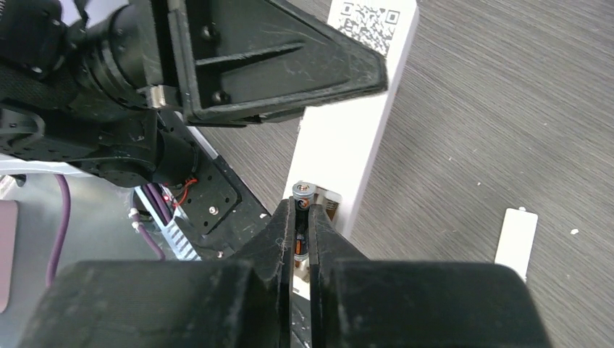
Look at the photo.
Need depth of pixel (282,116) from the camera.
17.4 cm
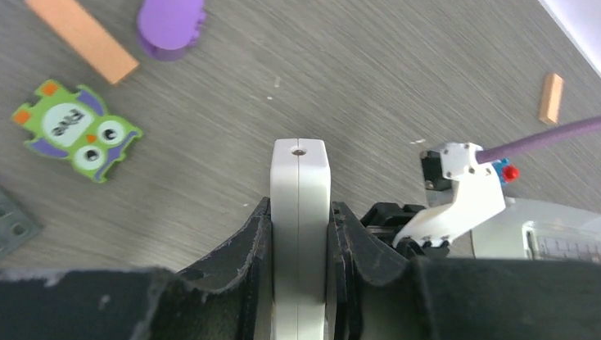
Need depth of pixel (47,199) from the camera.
25.9 cm
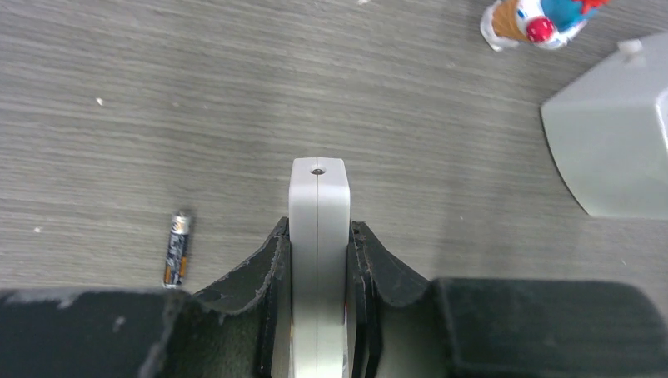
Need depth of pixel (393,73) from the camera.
21.3 cm
